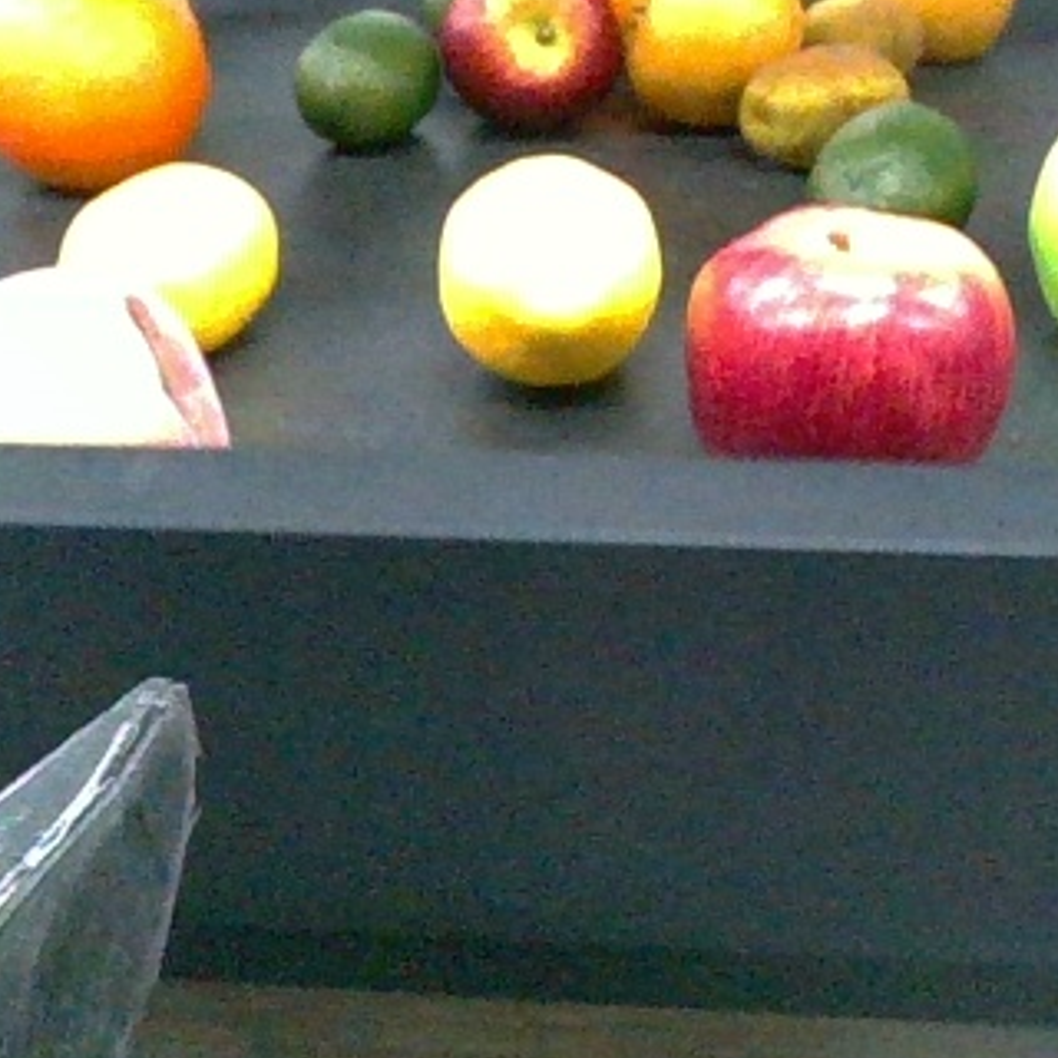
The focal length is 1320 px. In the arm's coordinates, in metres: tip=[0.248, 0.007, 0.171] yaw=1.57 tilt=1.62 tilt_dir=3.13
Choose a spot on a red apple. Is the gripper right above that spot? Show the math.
Red apple: pixel (844, 332)
Spot straight below the gripper: below the picture
Gap right in the picture: about 0.044 m
Gap up in the picture: about 0.202 m
Picture right, in the arm's axes = (cos(yaw), sin(yaw)) = (cos(1.57), sin(1.57)) = (0.001, 1.000)
Picture up, in the arm's axes = (-sin(yaw), cos(yaw)) = (-1.000, 0.001)
Move = gap right * picture right + gap up * picture up = 0.044 * (0.001, 1.000) + 0.202 * (-1.000, 0.001) = (-0.202, 0.044) m
New position = tip + move = (0.248, 0.007) + (-0.202, 0.044) = (0.046, 0.051) m
Distance to move = sqrt((-0.202)^2 + 0.044^2) = 0.207 m
Lined up (within 0.02 m)? 0.207 >= 0.02, so no
